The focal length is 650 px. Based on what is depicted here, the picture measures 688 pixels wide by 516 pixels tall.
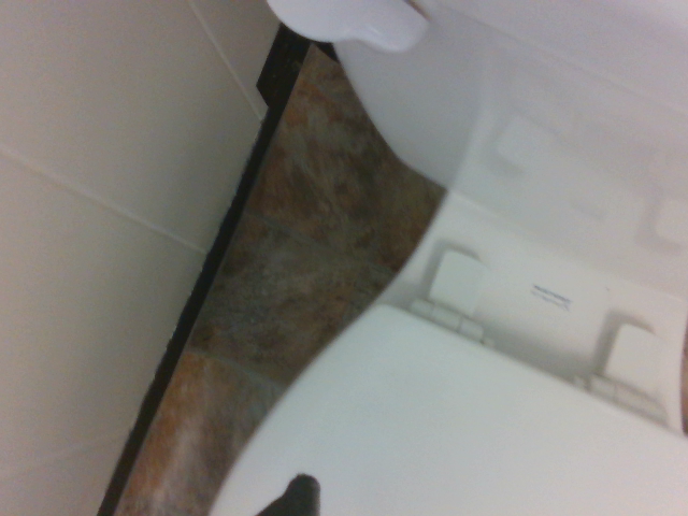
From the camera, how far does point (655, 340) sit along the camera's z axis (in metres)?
0.488

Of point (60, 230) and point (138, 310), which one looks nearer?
point (60, 230)

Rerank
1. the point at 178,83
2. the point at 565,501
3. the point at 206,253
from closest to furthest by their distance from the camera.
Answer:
the point at 565,501 → the point at 178,83 → the point at 206,253

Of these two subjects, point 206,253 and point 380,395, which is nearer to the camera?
point 380,395

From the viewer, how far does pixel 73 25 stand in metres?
0.442

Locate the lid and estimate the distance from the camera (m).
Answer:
[484, 430], 0.432 m

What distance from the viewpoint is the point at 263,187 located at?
954 millimetres

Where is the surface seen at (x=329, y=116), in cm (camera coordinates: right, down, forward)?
(-2.4, -20.0, 96.3)

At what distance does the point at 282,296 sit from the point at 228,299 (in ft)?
0.254

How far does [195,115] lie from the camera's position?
25.95 inches

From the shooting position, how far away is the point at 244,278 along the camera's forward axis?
3.072 ft

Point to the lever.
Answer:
[355,22]

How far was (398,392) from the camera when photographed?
1.446ft

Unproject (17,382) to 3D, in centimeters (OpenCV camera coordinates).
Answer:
(-26.3, 10.5, 52.8)

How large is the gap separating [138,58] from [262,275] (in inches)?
17.76

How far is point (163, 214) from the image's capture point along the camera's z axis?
670 mm

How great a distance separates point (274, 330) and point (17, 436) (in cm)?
40.6

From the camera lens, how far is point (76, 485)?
0.727 meters

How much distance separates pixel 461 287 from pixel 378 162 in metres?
0.470
